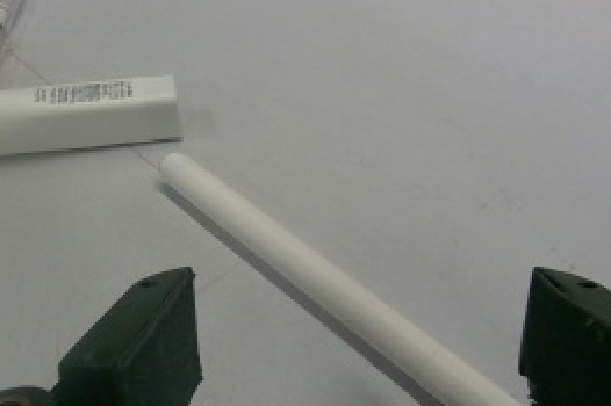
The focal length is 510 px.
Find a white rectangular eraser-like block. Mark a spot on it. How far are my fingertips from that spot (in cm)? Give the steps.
Where the fingertips would meet: pixel (355, 302), depth ~ 11.2 cm
White rectangular eraser-like block: pixel (49, 112), depth ~ 18.5 cm
Ahead = object depth - fingertip depth = 18.5 - 11.2 = 7.3 cm
Right of the fingertips ~ -10.6 cm
Down from the fingertips ~ -6.6 cm
Total distance = sqrt(ahead**2 + right**2 + down**2) = sqrt(7.3**2 + (-10.6)**2 + (-6.6)**2) = 14.5 cm
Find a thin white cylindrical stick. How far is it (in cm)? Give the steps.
Pixel: (335, 286)
Edge pixels: (326, 309), (348, 279)
Size in pixels = sqrt((348 - 326)**2 + (309 - 279)**2) = 37 px
True size ~ 1.1 cm
Distance from the camera = focal length * true size / size in pixels = 510 * 1.1 / 37 = 15.2 cm
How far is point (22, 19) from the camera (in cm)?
26.5
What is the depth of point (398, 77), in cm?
24.1
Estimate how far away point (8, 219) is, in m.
0.178
